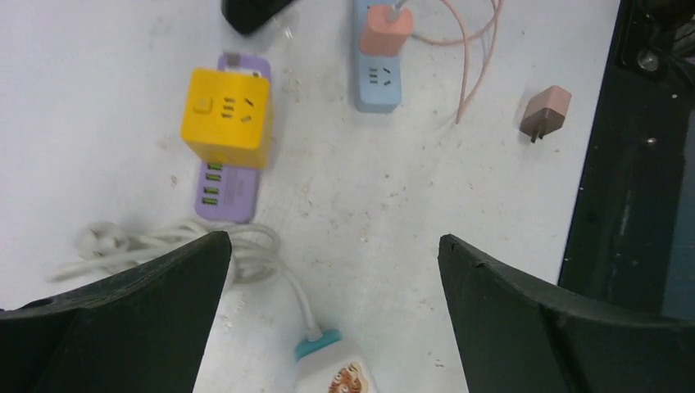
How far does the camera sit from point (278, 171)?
approximately 35.8 centimeters

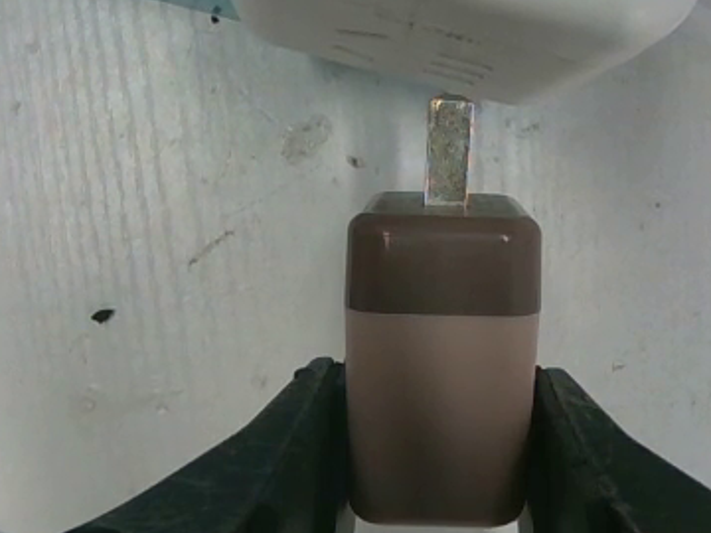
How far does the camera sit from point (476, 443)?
approximately 11.7 centimeters

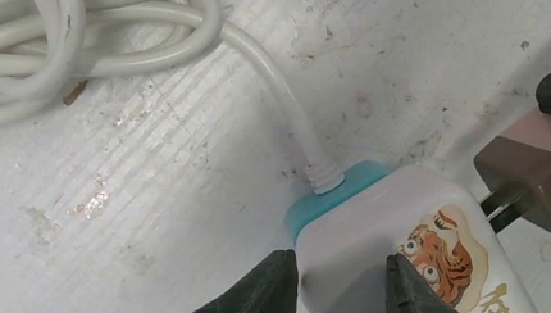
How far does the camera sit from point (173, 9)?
approximately 21.3 centimeters

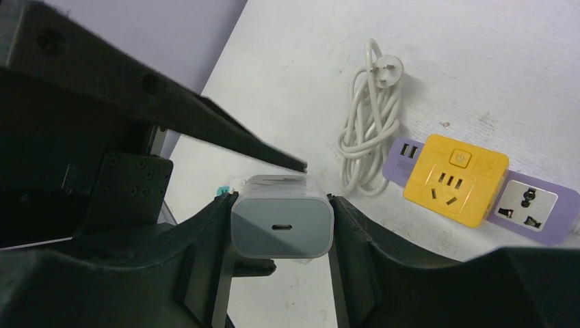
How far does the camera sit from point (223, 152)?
approximately 55.5 centimeters

